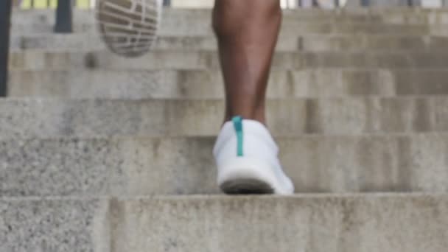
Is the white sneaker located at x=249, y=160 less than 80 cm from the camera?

no

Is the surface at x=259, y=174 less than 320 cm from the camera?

yes

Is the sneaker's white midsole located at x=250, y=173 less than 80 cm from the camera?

no

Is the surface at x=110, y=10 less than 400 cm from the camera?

yes

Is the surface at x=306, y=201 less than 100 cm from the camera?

no

